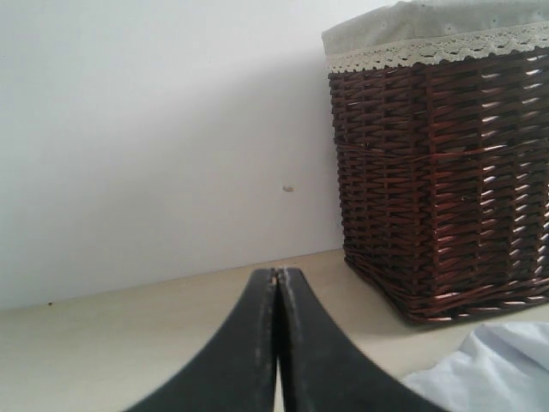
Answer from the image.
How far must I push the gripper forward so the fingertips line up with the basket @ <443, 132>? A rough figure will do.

Approximately 13 inches.

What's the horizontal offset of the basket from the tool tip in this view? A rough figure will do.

From here, 7 inches to the right.

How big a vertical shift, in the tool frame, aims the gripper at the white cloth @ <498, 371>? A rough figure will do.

9 inches down in the tool frame.

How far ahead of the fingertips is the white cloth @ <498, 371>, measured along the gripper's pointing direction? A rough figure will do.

About 8 inches, forward only.

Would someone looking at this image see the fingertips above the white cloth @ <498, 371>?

Yes.

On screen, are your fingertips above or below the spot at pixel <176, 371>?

The fingertips appear above the spot at pixel <176, 371> in the photo.

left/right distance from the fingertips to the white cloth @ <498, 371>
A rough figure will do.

8 inches to the right, approximately.

